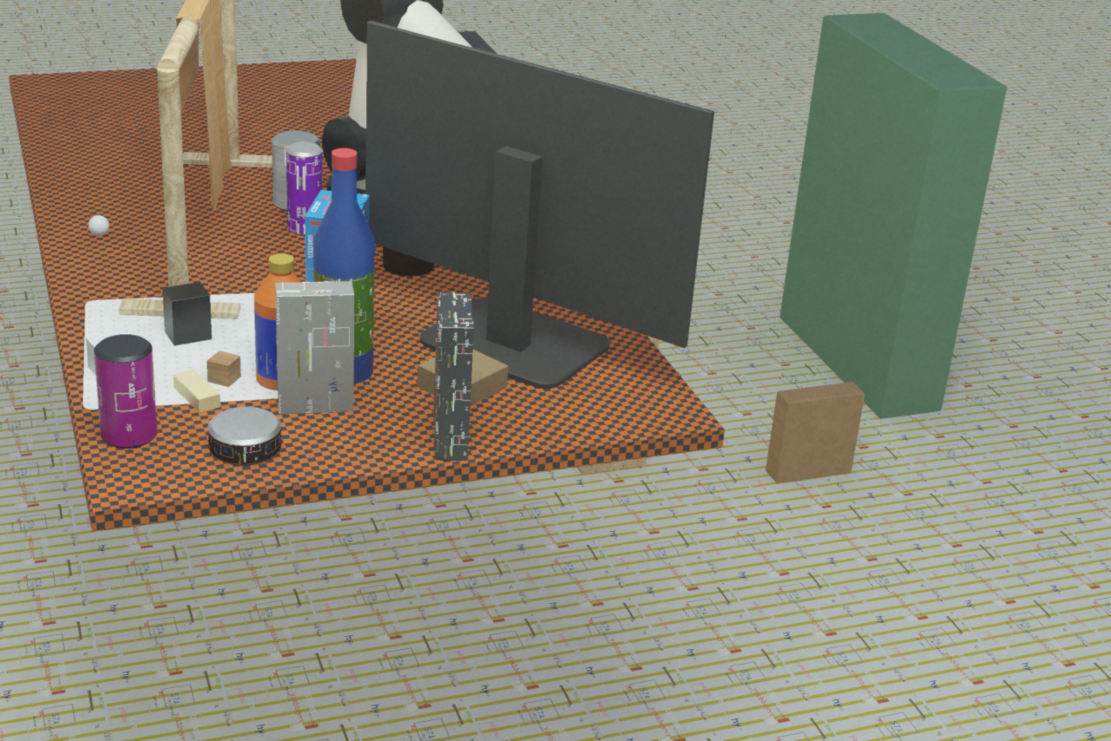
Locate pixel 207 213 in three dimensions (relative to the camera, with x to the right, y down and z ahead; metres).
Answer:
(-0.538, -0.243, 2.551)

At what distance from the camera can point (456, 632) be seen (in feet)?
9.88

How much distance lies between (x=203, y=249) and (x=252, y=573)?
0.90 metres

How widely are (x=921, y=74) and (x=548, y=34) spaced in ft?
9.49

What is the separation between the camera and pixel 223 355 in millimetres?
2093

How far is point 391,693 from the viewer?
285.4 cm

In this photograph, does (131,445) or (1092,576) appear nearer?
(131,445)

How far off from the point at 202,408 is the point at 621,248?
0.56m

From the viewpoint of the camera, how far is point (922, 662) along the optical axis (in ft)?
9.92

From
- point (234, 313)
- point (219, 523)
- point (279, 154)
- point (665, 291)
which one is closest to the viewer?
point (665, 291)

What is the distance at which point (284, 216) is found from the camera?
255.8cm

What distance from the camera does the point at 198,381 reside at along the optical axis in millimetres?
2052

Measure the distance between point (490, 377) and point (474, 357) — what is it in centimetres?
4.7

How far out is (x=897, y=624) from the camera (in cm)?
312.1

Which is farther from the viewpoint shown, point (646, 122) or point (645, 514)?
point (645, 514)

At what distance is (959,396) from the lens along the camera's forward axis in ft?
12.87

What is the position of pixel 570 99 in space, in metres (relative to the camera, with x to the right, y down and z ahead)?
(0.019, -0.333, 2.032)
